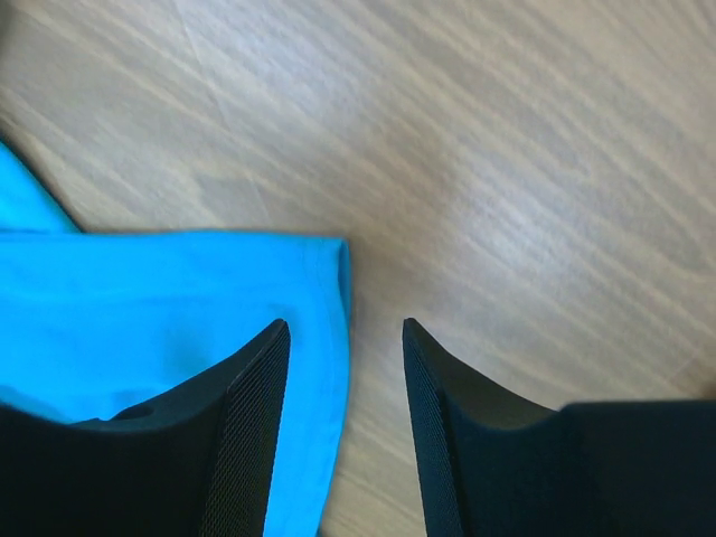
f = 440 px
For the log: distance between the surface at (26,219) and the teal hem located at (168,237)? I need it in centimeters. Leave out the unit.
6.3
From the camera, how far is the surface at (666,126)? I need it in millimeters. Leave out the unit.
164
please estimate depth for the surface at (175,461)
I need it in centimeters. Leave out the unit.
6.2
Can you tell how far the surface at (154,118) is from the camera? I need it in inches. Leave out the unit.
7.1
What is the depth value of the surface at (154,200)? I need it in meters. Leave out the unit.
0.191
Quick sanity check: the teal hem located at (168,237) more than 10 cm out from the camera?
yes
